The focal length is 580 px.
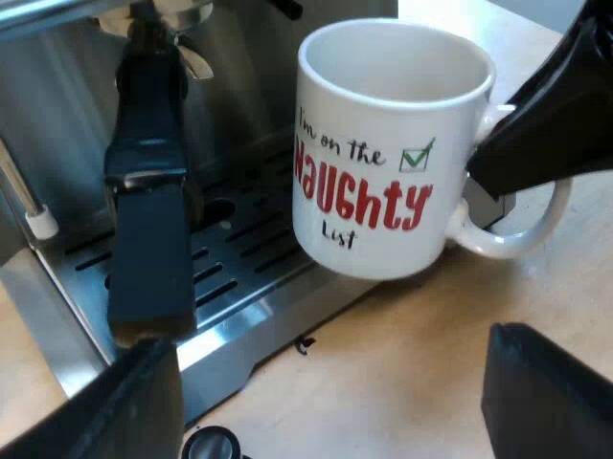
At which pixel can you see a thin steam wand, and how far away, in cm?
(24, 196), 29.4 cm

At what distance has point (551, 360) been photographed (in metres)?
0.097

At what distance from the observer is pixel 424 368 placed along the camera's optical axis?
13.85 inches

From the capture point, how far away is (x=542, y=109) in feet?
0.676

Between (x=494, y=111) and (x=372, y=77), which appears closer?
(x=494, y=111)

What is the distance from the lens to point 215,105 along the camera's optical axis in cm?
36.5

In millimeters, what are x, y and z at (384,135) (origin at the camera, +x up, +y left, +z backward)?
(41, -26, -216)

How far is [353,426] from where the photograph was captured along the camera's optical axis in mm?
326

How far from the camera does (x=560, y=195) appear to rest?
254 mm

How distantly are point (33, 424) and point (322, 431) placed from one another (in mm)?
160

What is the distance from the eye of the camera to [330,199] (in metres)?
0.248

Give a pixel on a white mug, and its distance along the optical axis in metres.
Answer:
[383,153], 0.222 metres

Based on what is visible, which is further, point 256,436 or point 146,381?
point 256,436

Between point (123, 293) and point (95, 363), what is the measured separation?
163 millimetres

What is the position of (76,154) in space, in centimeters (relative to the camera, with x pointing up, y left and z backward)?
(4.9, 12.9, -31.7)

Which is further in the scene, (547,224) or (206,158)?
(206,158)

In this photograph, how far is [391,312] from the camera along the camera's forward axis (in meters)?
0.381

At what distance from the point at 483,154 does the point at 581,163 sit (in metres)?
0.037
